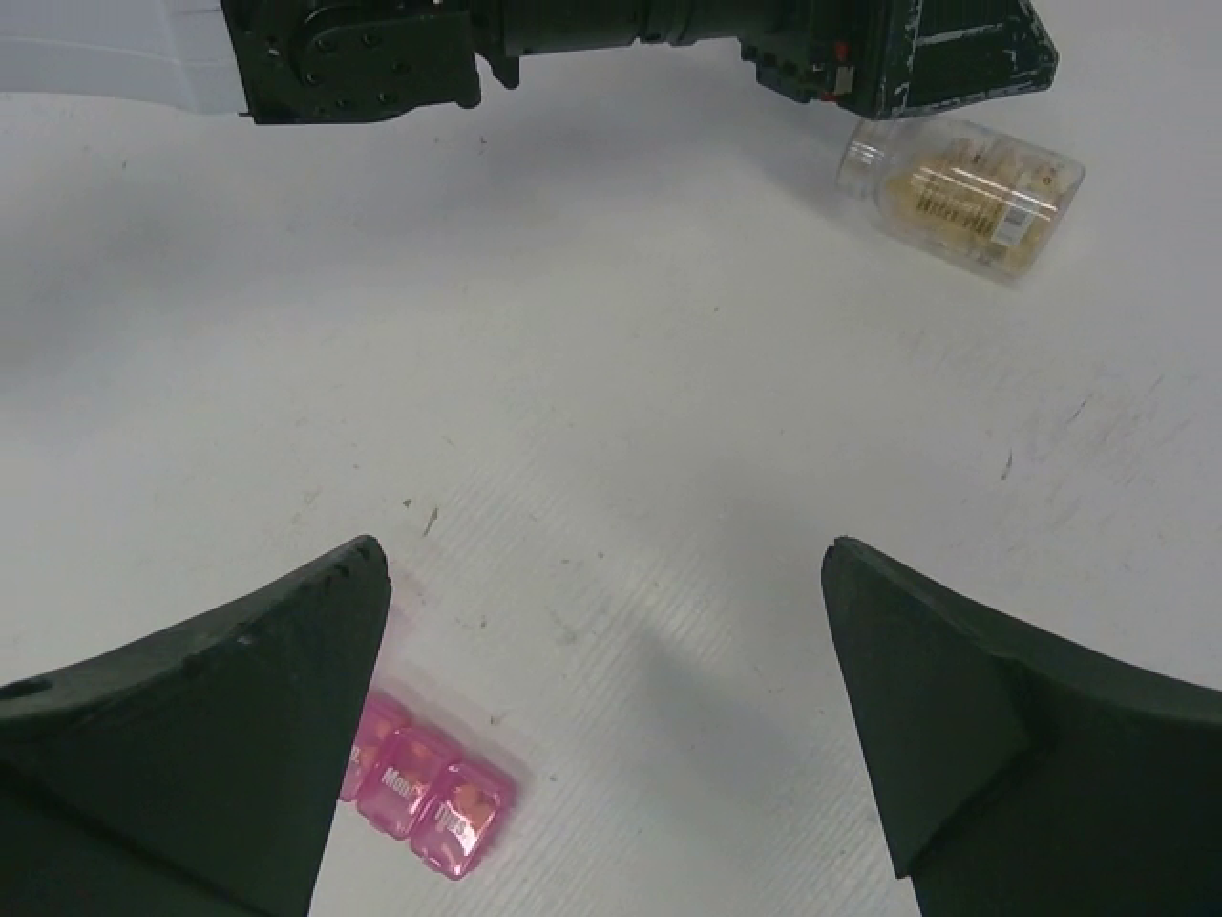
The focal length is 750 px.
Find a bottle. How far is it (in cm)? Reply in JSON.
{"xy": [965, 191], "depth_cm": 32.3}
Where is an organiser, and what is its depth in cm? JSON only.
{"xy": [421, 803], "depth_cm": 30.6}
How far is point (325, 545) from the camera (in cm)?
37.0
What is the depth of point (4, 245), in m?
0.46
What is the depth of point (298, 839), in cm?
10.8
